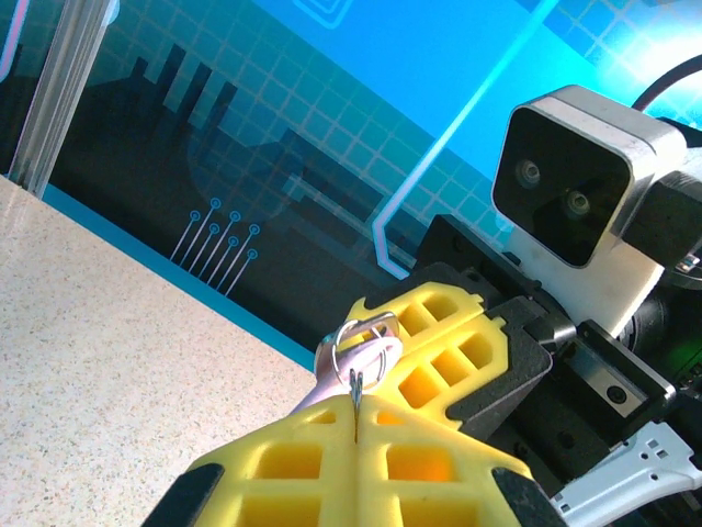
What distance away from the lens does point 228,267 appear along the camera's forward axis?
0.720m

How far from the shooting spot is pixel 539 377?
12.3 cm

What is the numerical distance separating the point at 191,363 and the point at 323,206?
294 mm

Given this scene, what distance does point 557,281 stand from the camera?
15.9cm

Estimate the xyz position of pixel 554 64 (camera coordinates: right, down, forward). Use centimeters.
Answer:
(26.6, -25.9, 55.2)

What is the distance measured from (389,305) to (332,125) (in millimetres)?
522

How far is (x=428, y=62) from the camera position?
0.568 meters

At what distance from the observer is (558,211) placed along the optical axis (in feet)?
0.432

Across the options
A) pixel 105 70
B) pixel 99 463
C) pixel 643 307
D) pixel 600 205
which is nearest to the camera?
pixel 600 205

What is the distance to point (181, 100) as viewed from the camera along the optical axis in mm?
625

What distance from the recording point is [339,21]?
56.3 centimetres

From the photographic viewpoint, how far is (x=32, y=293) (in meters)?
0.505

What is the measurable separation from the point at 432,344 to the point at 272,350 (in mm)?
590

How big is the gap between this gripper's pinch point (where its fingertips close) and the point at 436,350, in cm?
4.3

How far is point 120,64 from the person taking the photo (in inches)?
24.18

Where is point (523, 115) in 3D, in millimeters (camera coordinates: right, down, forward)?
(51, -44, 126)

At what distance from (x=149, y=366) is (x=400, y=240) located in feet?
1.286

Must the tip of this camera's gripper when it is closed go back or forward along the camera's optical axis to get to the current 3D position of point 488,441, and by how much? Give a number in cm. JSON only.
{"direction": "forward", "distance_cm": 6.5}

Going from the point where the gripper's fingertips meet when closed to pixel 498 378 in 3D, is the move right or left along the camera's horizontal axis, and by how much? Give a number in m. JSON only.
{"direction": "right", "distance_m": 0.041}

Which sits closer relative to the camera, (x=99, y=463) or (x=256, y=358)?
(x=99, y=463)

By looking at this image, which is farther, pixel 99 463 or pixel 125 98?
pixel 125 98

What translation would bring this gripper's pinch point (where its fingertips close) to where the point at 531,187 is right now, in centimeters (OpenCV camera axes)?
(5.7, -5.9, 4.4)

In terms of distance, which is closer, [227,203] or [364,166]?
[364,166]

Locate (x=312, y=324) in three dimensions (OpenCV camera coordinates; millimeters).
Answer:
(-67, 107, 743)

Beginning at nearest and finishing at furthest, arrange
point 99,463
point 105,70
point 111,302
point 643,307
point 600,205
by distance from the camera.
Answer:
1. point 600,205
2. point 643,307
3. point 99,463
4. point 111,302
5. point 105,70

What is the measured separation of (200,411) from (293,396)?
152 millimetres

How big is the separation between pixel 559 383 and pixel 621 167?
8.1 centimetres
